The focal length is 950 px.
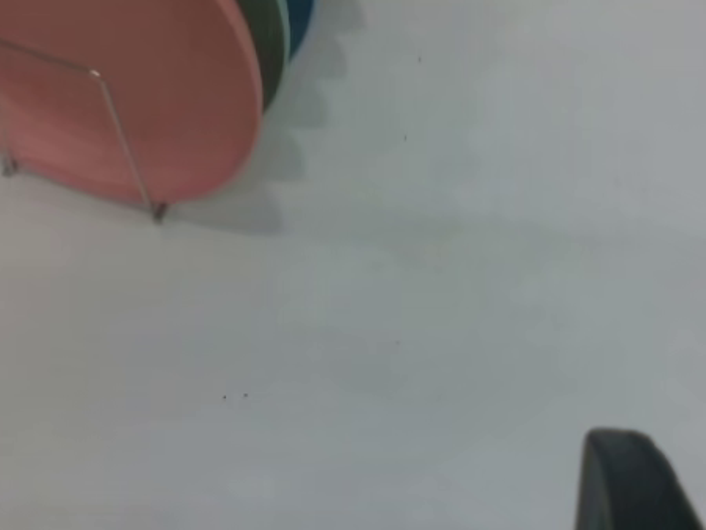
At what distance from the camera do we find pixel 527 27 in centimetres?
58.9

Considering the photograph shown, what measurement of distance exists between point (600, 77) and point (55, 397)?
35.7cm

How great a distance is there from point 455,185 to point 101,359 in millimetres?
209

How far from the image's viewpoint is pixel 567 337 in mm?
478

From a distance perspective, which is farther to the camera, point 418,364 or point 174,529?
point 418,364

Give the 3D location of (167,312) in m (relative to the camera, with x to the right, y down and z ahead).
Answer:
(-0.092, 0.024, 0.472)

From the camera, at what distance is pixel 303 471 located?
43.4 cm

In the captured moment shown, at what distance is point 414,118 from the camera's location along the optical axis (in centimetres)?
54.6

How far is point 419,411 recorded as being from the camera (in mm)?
453

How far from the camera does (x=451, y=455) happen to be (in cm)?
44.3

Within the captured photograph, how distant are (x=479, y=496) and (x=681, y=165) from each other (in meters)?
0.231

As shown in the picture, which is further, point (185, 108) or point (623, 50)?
point (623, 50)

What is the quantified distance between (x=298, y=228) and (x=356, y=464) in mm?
132

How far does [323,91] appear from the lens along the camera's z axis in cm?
55.3

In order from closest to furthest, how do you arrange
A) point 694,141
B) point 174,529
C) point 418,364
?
point 174,529, point 418,364, point 694,141

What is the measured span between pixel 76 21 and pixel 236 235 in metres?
0.132

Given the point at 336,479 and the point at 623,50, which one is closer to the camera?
the point at 336,479

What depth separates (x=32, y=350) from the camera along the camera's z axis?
45.7cm

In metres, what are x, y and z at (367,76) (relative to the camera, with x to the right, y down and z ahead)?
(0.009, -0.111, 0.561)

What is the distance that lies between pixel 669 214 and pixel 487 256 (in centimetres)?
10.6

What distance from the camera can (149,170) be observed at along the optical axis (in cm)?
48.5

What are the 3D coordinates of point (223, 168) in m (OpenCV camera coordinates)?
(-0.062, -0.046, 0.457)

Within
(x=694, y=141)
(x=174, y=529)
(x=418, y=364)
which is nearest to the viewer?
(x=174, y=529)
